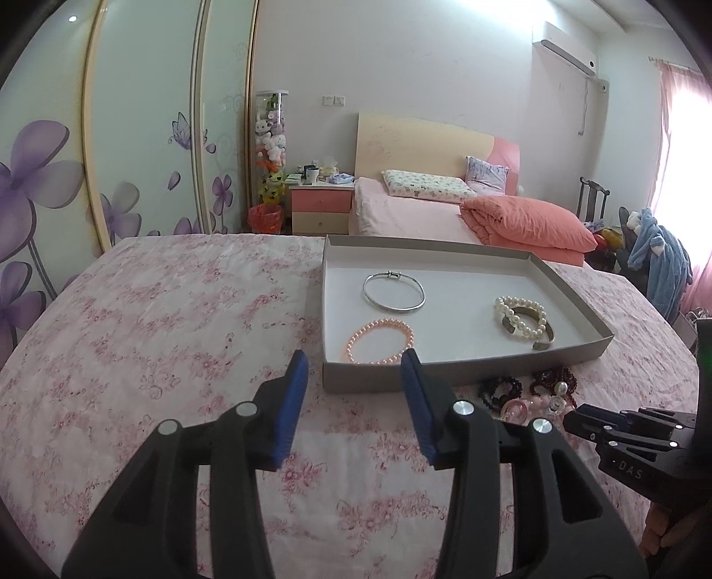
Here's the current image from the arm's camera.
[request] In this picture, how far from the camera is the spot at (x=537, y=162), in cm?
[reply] 202.9 centimetres.
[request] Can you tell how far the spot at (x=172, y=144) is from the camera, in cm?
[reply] 93.0 centimetres.
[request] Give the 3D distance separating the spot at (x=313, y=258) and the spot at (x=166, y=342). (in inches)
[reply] 8.4 inches.
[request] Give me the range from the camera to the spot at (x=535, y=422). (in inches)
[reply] 2.4 inches.
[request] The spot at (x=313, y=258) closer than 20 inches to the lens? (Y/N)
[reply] Y.
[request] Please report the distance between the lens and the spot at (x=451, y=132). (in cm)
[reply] 186.4 centimetres.
